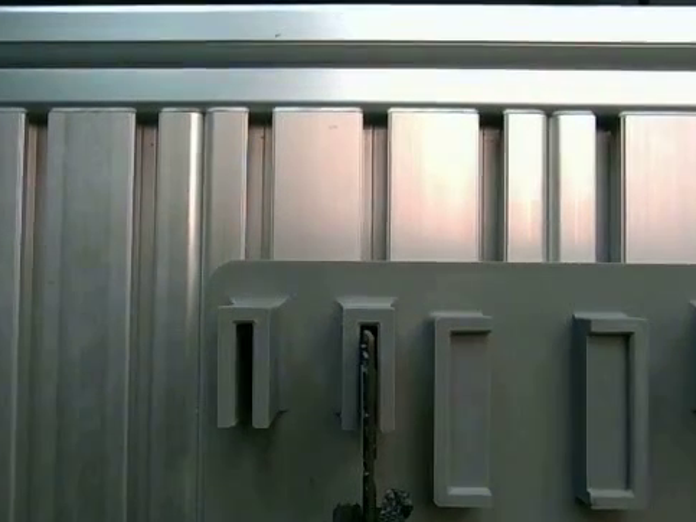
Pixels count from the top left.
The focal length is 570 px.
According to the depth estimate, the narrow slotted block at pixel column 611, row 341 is 177 mm from the camera.
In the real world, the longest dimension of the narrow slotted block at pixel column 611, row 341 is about 60 mm.
